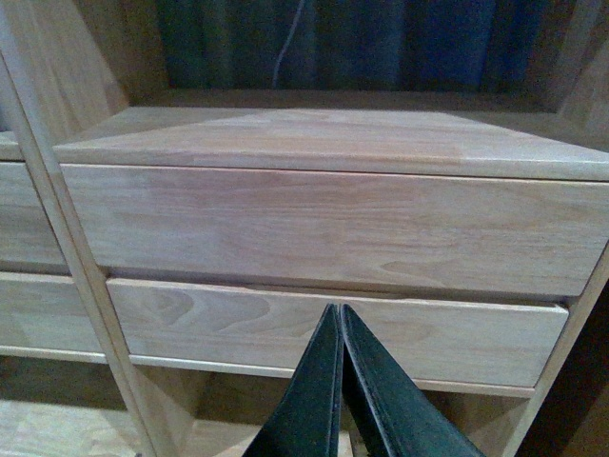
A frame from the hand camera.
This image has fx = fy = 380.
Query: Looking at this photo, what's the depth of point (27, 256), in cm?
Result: roughly 47 cm
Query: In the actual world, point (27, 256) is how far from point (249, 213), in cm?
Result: roughly 31 cm
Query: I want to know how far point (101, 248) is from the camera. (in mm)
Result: roughly 445 mm
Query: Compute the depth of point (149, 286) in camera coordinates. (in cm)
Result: roughly 47 cm
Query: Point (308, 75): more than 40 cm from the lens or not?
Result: yes
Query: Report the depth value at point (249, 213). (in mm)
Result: roughly 391 mm
